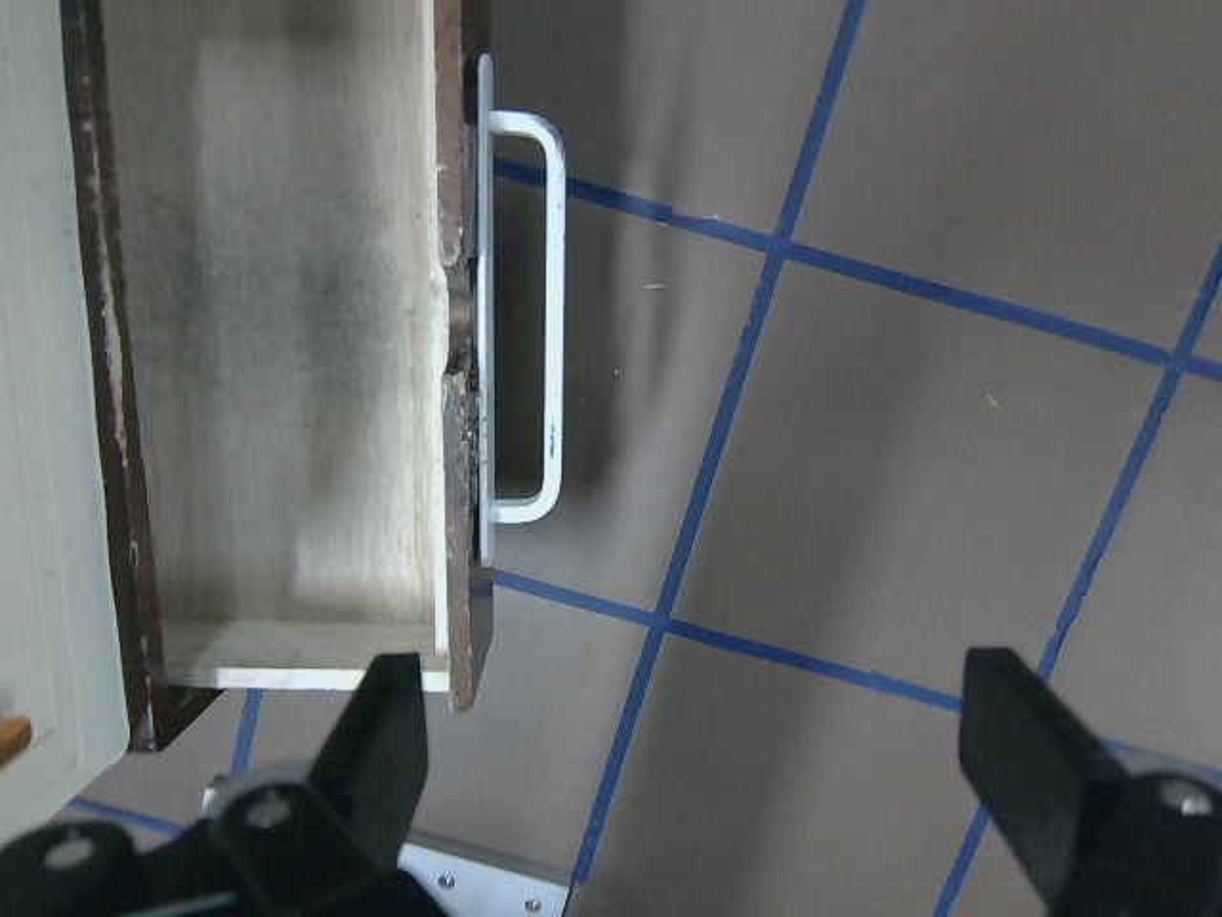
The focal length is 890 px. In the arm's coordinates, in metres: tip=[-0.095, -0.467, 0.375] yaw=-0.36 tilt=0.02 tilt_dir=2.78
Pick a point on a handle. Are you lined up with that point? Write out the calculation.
Handle: pixel (493, 123)
Where the gripper would land: (676, 391)
Gap right in the image ≈ -0.071 m
Gap up in the image ≈ 0.126 m
Image right, in the arm's axes = (cos(yaw), sin(yaw)) = (cos(-0.36), sin(-0.36)) = (0.936, -0.352)
Image up, in the arm's axes = (-sin(yaw), cos(yaw)) = (0.352, 0.936)
Move = gap right * image right + gap up * image up = -0.071 * (0.936, -0.352) + 0.126 * (0.352, 0.936) = (-0.022, 0.143) m
Goal = tip + move = (-0.095, -0.467) + (-0.022, 0.143) = (-0.117, -0.324) m
Distance to move = sqrt((-0.022)^2 + 0.143^2) = 0.145 m
Lined up (within 0.02 m)? 0.145 >= 0.02, so no
